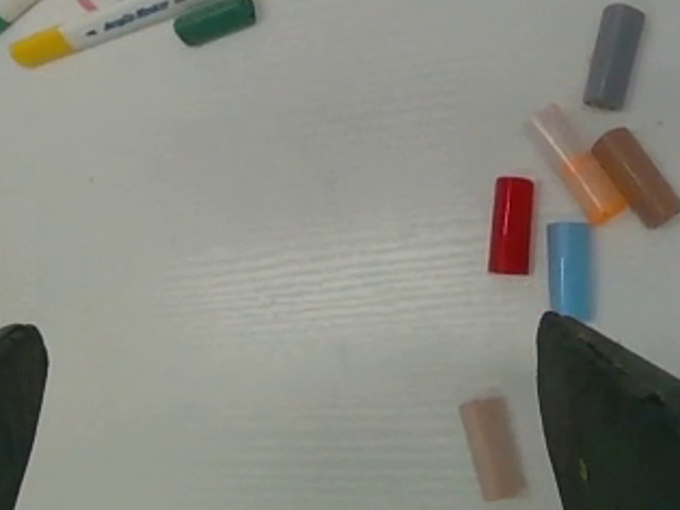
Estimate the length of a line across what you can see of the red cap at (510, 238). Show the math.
True size ≈ 3.0 cm
Edges: (508, 274), (515, 177)
Apparent size = sqrt((515 - 508)^2 + (274 - 177)^2) = 97 px
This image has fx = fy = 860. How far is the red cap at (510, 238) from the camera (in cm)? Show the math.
Distance from the camera = focal length * true size / apparent size = 860 * 3.0 / 97 = 26.6 cm
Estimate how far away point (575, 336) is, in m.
0.129
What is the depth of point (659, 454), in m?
0.096
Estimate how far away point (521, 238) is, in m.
0.264
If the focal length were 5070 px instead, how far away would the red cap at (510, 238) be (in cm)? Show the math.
Distance from the camera = focal length * true size / apparent size = 5070 * 3.0 / 97 = 156.8 cm
